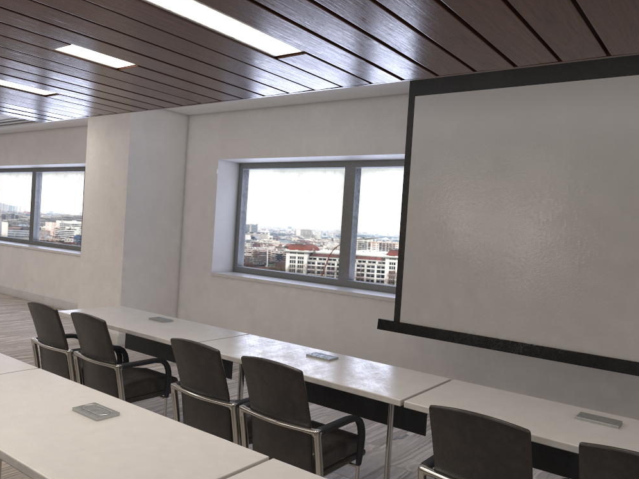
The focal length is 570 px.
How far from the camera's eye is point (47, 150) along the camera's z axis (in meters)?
9.59

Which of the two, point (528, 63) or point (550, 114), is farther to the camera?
point (550, 114)

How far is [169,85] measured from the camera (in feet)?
12.8

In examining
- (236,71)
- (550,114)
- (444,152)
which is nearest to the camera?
(236,71)

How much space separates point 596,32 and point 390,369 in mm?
1970

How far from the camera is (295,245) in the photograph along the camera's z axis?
22.7 ft

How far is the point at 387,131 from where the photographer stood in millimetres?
5695

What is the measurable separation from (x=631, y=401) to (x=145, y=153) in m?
5.72

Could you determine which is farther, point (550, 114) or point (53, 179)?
point (53, 179)

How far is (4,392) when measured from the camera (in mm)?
2401

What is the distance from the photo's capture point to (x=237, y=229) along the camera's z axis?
7433 mm

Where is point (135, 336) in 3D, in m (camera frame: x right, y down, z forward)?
(-1.54, 0.81, 4.75)

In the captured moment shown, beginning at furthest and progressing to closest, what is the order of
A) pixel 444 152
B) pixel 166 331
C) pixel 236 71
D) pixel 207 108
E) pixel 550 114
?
pixel 207 108
pixel 444 152
pixel 550 114
pixel 166 331
pixel 236 71

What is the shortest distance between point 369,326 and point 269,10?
3898 millimetres

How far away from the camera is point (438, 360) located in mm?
5318

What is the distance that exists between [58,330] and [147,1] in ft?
7.70

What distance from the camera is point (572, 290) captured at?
404 centimetres

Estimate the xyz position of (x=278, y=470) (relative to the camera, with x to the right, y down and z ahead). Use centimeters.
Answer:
(-13, 73, 180)

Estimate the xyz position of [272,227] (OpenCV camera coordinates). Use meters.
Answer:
(-0.58, -0.14, 7.13)

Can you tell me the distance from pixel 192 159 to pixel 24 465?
5992 millimetres

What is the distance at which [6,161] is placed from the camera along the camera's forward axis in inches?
411

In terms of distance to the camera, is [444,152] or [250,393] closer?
[250,393]

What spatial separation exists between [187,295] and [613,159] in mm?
5283
